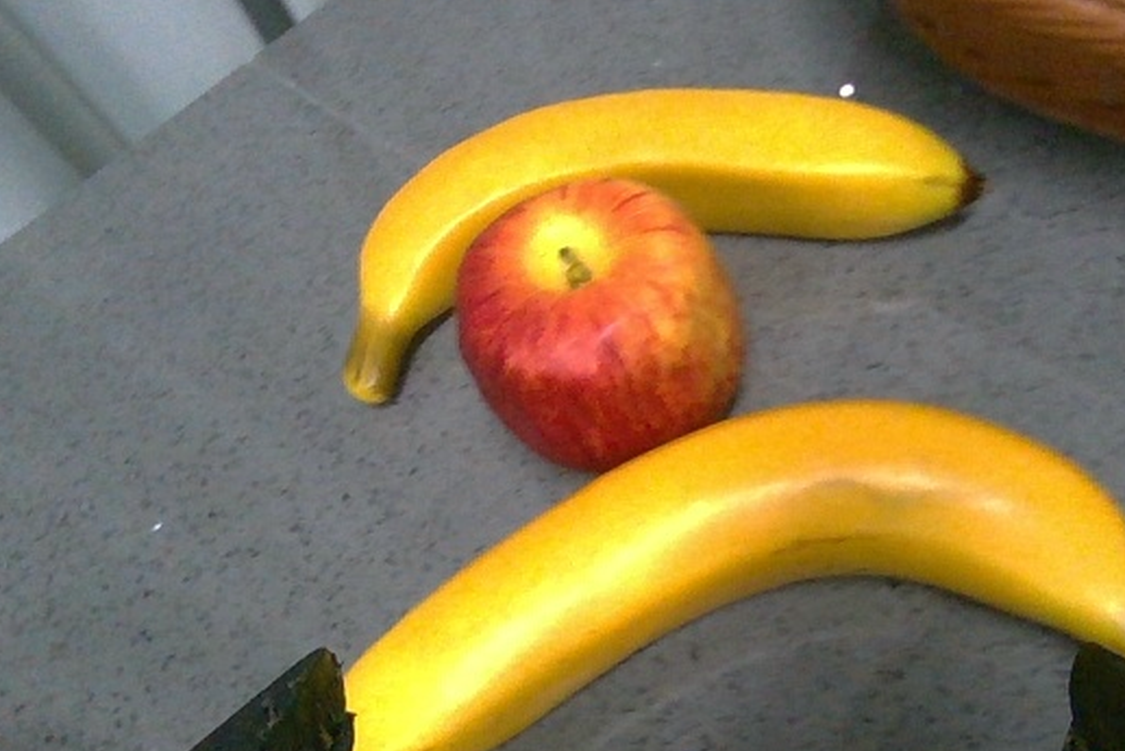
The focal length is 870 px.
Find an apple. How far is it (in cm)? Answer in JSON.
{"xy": [599, 321], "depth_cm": 19.2}
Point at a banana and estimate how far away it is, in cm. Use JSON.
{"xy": [908, 490], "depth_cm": 18.3}
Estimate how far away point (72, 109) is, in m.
0.399
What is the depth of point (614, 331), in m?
0.192
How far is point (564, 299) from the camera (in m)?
0.196
